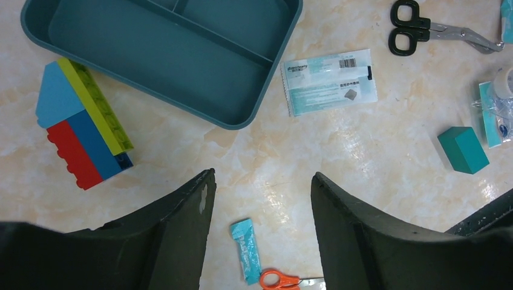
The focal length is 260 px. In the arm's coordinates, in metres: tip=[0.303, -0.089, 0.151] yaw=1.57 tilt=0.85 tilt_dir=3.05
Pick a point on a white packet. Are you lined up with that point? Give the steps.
White packet: pixel (330, 82)
Going straight down, the gripper lands at: (247, 159)
Error right in the image ≈ 0.091 m
Error up in the image ≈ 0.085 m
Image right, in the arm's axes = (cos(yaw), sin(yaw)) = (cos(1.57), sin(1.57)) = (0.001, 1.000)
Image up, in the arm's axes = (-sin(yaw), cos(yaw)) = (-1.000, 0.001)
Move = error right × image right + error up × image up = 0.091 × (0.001, 1.000) + 0.085 × (-1.000, 0.001) = (-0.085, 0.091) m
Goal = tip + move = (0.303, -0.089) + (-0.085, 0.091) = (0.218, 0.002) m
Distance to move = √((-0.085)² + 0.091²) = 0.125 m
Lined up (within 0.02 m)? 0.125 ≥ 0.02, so no
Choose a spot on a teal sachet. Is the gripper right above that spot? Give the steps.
Teal sachet: pixel (246, 251)
Going straight down, the gripper lands at: (247, 159)
Error right in the image ≈ -0.001 m
Error up in the image ≈ -0.101 m
Image right, in the arm's axes = (cos(yaw), sin(yaw)) = (cos(1.57), sin(1.57)) = (0.001, 1.000)
Image up, in the arm's axes = (-sin(yaw), cos(yaw)) = (-1.000, 0.001)
Move = error right × image right + error up × image up = -0.001 × (0.001, 1.000) + (-0.101) × (-1.000, 0.001) = (0.101, -0.001) m
Goal = tip + move = (0.303, -0.089) + (0.101, -0.001) = (0.404, -0.090) m
Distance to move = √(0.101² + (-0.001)²) = 0.101 m
Lined up (within 0.02 m)? 0.101 ≥ 0.02, so no
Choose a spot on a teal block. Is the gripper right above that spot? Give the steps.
Teal block: pixel (463, 150)
Going straight down, the gripper lands at: (247, 159)
Error right in the image ≈ 0.241 m
Error up in the image ≈ 0.010 m
Image right, in the arm's axes = (cos(yaw), sin(yaw)) = (cos(1.57), sin(1.57)) = (0.001, 1.000)
Image up, in the arm's axes = (-sin(yaw), cos(yaw)) = (-1.000, 0.001)
Move = error right × image right + error up × image up = 0.241 × (0.001, 1.000) + 0.010 × (-1.000, 0.001) = (-0.010, 0.241) m
Goal = tip + move = (0.303, -0.089) + (-0.010, 0.241) = (0.293, 0.152) m
Distance to move = √((-0.010)² + 0.241²) = 0.241 m
Lined up (within 0.02 m)? 0.241 ≥ 0.02, so no
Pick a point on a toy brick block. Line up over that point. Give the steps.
Toy brick block: pixel (81, 130)
Going straight down, the gripper lands at: (247, 159)
Error right in the image ≈ -0.151 m
Error up in the image ≈ 0.030 m
Image right, in the arm's axes = (cos(yaw), sin(yaw)) = (cos(1.57), sin(1.57)) = (0.001, 1.000)
Image up, in the arm's axes = (-sin(yaw), cos(yaw)) = (-1.000, 0.001)
Move = error right × image right + error up × image up = -0.151 × (0.001, 1.000) + 0.030 × (-1.000, 0.001) = (-0.030, -0.151) m
Goal = tip + move = (0.303, -0.089) + (-0.030, -0.151) = (0.273, -0.240) m
Distance to move = √((-0.030)² + (-0.151)²) = 0.154 m
Lined up before the move (within 0.02 m)? 0.154 ≥ 0.02, so no
